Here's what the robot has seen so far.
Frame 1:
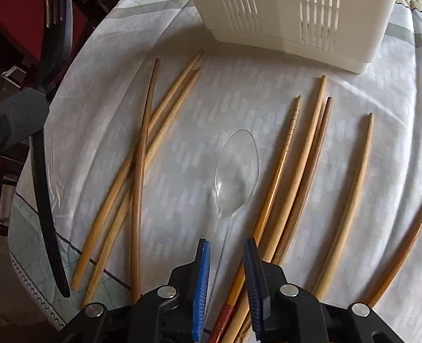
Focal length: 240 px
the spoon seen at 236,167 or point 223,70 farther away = point 223,70
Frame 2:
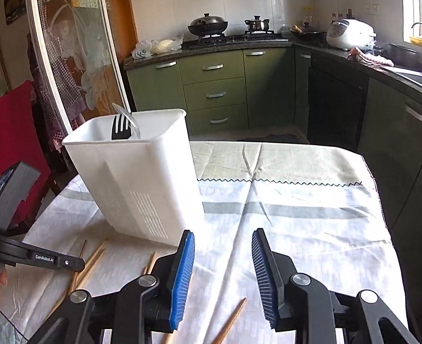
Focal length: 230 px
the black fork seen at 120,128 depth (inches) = 9.4
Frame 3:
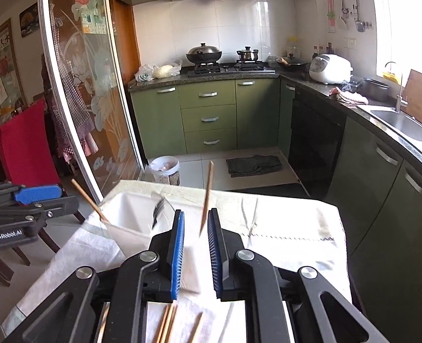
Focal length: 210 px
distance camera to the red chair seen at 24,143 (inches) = 27.8
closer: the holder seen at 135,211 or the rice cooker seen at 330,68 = holder
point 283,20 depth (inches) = 66.1
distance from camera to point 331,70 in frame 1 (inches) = 5.9
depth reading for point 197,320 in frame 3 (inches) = 10.2
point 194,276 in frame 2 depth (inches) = 9.6
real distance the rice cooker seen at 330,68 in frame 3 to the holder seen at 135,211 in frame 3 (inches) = 57.0
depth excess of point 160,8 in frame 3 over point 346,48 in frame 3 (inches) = 14.7
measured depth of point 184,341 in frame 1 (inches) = 2.4
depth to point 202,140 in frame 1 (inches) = 6.6
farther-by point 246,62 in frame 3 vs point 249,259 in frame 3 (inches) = 64.3
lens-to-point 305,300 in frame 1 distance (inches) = 2.7
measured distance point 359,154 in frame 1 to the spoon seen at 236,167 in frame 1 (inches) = 3.3
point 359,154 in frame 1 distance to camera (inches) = 5.1
